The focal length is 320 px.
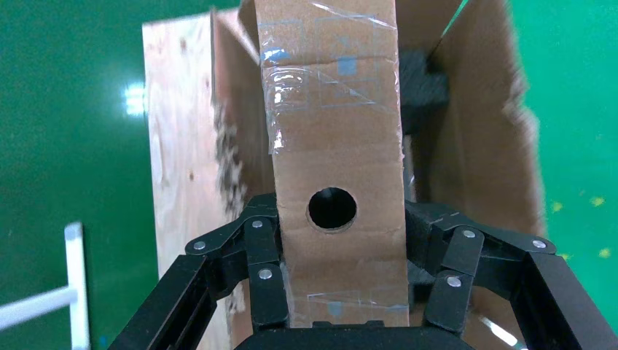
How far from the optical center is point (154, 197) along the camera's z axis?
1.676 ft

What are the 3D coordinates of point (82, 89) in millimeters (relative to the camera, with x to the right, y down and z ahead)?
(-382, -151, 529)

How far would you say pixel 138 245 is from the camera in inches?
20.97

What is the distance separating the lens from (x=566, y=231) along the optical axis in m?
0.475

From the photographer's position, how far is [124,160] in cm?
52.9

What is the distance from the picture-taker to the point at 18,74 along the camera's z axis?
0.534 meters

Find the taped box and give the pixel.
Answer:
[334,153]

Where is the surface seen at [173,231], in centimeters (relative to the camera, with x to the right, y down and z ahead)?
(-21.9, 8.5, 50.9)

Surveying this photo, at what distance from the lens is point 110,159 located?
1.742 feet

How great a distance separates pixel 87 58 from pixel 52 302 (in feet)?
1.329

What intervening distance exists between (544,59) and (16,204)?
35.17 inches

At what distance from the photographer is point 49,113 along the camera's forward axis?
0.534 m

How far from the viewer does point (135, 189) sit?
0.529m

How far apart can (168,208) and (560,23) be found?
2.193 ft

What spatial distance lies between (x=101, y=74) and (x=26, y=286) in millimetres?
390
